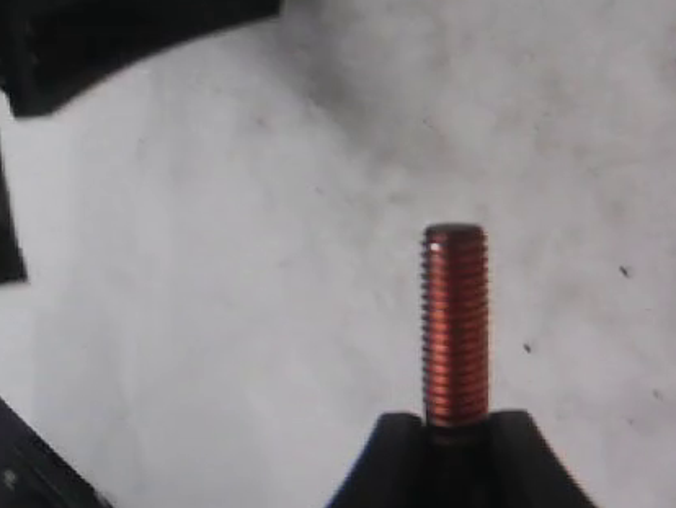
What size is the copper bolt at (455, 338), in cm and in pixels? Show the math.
Physical size ≈ 2.7 cm
Endpoints: (455, 224), (455, 425)
Size in pixels = 425 − 224 = 201 px
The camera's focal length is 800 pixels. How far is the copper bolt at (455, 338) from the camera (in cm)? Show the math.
Distance = focal length × physical size / size in pixels = 800 × 2.7 / 201 = 10.7 cm
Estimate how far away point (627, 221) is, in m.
0.181
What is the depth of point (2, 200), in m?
0.163
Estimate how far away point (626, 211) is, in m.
0.181
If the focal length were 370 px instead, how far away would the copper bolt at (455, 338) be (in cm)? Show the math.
Distance = focal length × physical size / size in pixels = 370 × 2.7 / 201 = 5.0 cm
